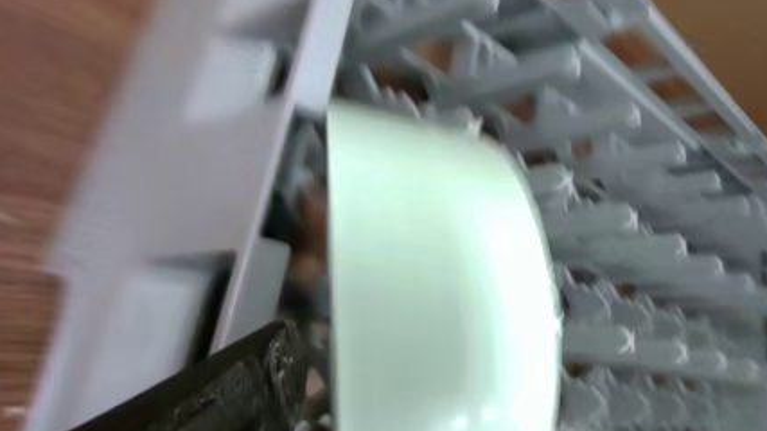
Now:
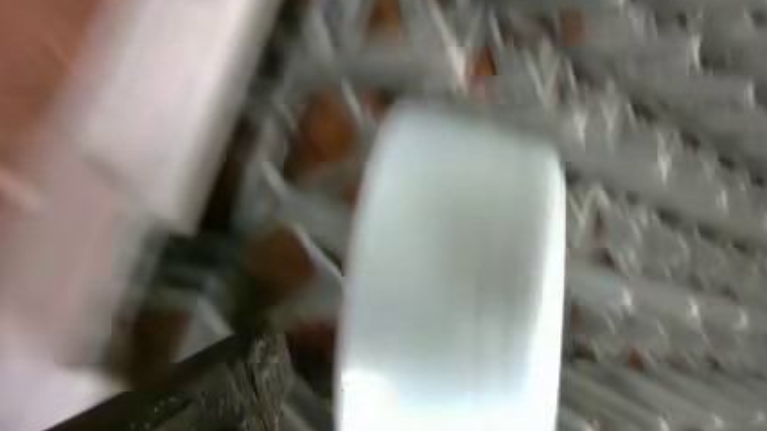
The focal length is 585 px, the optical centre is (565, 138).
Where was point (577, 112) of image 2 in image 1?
out of view
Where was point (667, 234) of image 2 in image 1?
out of view
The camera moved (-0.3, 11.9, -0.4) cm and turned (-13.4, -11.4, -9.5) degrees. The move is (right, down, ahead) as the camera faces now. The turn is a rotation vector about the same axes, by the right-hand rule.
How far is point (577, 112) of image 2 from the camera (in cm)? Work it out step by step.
Same point in image 1: out of view, so can't triangulate
Depth by eye ~ 30.5 cm
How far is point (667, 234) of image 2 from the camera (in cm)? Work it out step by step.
Same point in image 1: out of view, so can't triangulate
Depth by eye ~ 37.2 cm
